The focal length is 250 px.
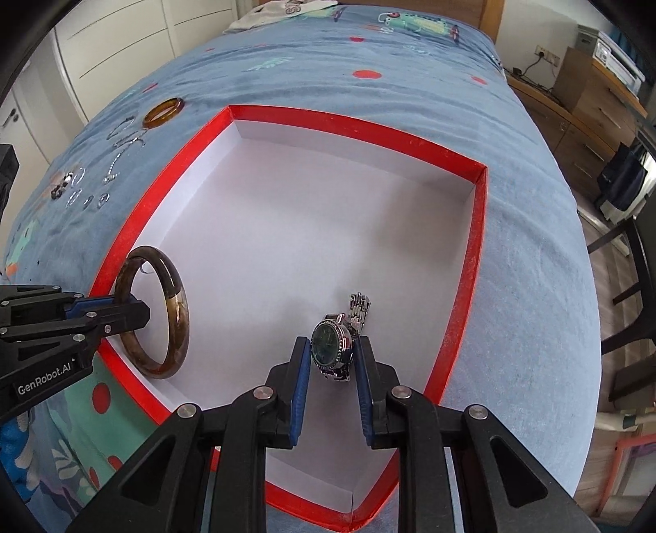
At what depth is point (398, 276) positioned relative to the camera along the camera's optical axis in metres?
0.137

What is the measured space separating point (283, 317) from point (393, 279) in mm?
63

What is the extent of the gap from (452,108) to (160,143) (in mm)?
355

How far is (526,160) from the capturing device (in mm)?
203

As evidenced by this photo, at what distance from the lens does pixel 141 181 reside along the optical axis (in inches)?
7.27

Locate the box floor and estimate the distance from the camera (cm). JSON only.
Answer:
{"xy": [308, 230], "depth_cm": 15.5}

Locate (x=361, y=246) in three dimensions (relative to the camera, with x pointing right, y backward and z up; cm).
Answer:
(1.6, -14.7, 2.0)

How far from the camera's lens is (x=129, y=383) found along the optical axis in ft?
0.301

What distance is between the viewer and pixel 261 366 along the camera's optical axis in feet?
0.398

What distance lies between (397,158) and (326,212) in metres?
0.061

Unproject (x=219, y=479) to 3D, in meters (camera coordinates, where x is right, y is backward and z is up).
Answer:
(-0.026, -0.040, -0.046)

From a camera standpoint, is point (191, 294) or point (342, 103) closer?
point (191, 294)

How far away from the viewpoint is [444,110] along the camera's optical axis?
0.229 metres

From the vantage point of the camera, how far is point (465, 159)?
126 mm

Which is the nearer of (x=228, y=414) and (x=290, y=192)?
(x=228, y=414)

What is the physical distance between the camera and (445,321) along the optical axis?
0.396ft

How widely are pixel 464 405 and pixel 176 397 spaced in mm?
156

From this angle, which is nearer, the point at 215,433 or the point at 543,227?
the point at 215,433
